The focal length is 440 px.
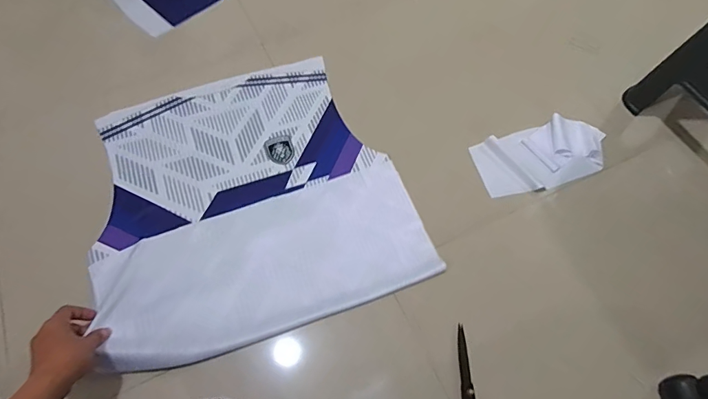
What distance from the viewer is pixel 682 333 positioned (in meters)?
0.767

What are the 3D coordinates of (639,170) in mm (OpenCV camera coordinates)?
(572, -59, 896)

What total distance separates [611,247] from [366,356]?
1.635ft

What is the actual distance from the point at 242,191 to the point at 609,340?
705 millimetres

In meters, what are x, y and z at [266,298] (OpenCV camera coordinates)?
(-0.146, 0.165, 0.734)

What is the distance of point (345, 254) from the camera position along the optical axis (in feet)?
2.584

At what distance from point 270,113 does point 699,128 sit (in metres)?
0.903

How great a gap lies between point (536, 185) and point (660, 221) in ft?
0.772

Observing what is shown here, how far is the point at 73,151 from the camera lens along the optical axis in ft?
4.120

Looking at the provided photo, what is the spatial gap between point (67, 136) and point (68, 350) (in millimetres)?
948

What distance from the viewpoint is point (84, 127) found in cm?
128.5

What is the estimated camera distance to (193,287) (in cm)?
73.8

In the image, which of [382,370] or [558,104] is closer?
[382,370]

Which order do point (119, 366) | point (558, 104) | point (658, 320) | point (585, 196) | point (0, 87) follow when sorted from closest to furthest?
point (119, 366), point (658, 320), point (585, 196), point (558, 104), point (0, 87)

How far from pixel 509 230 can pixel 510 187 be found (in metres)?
0.082

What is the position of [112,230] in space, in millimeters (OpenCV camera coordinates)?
(-427, 55, 769)

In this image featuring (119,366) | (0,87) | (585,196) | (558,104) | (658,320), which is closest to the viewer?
(119,366)

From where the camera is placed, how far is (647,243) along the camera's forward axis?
2.725ft

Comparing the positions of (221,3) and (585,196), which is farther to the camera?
(221,3)

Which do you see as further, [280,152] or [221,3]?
[221,3]

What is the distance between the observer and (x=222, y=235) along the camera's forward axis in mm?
788

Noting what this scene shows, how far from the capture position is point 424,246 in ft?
2.615

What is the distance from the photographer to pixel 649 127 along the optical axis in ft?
3.110
